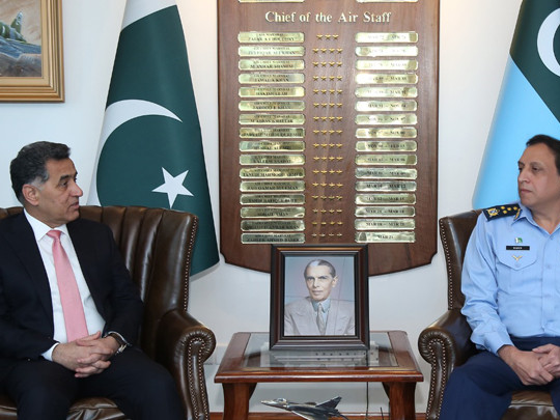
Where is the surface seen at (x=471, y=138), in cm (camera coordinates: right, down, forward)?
(90, -34, 370)

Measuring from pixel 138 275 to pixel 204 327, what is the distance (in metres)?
0.52

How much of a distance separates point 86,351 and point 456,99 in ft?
6.72

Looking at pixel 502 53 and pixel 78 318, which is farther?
pixel 502 53

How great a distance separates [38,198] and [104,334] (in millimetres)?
545

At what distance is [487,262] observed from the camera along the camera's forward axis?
2.95 m

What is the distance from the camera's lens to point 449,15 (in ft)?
12.0

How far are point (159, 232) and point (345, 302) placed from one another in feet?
2.68

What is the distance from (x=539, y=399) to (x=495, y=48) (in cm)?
178

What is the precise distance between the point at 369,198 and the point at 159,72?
1.11 m

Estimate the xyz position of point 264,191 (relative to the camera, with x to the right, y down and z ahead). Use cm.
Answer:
(-7, -9, 371)

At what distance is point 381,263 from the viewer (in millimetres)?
3716

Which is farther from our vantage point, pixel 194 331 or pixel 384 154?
pixel 384 154

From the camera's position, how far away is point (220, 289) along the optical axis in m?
3.81

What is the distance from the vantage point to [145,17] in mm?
3484

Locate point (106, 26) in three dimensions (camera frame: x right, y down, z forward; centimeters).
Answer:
(-81, -86, 374)

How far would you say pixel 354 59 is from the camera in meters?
3.64

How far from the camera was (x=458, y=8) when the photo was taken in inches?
144

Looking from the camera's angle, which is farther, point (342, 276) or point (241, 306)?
point (241, 306)

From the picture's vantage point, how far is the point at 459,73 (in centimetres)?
369

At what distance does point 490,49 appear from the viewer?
12.0 feet
